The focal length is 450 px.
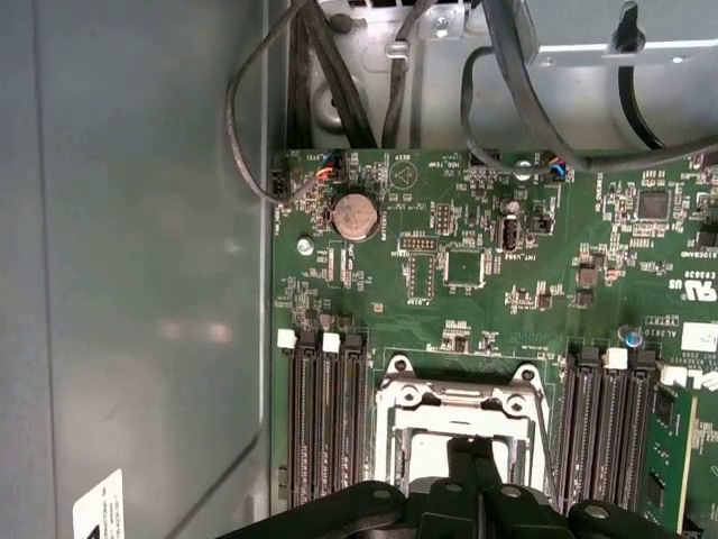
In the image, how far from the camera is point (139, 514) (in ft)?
0.407

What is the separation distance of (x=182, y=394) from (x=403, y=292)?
0.100m

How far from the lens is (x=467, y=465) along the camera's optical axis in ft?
0.416

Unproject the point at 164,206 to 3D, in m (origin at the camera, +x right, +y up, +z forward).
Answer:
(-0.056, 0.021, 0.129)

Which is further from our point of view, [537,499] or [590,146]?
[590,146]

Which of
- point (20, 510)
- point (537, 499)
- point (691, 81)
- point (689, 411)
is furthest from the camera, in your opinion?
point (691, 81)

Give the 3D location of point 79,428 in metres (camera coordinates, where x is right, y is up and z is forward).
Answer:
(-0.064, -0.034, 0.101)

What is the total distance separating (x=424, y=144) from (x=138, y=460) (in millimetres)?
167

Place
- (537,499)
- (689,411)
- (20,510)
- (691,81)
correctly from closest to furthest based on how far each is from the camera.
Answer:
1. (20,510)
2. (537,499)
3. (689,411)
4. (691,81)

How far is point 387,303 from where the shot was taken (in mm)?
201

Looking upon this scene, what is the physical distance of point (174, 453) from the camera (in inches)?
5.55

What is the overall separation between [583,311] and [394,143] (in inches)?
4.39

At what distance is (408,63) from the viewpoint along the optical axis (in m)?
0.202

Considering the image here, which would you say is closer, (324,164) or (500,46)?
(500,46)

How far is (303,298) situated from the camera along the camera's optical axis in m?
0.208

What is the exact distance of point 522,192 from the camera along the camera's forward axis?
0.609 ft

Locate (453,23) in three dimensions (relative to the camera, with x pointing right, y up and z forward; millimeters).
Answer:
(43, 112, 194)

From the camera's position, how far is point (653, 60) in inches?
4.29

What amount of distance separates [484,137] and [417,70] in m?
0.043

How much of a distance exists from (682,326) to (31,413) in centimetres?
21.9

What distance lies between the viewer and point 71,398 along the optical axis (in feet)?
0.322

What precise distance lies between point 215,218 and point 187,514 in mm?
103

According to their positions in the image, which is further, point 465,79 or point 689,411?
point 465,79
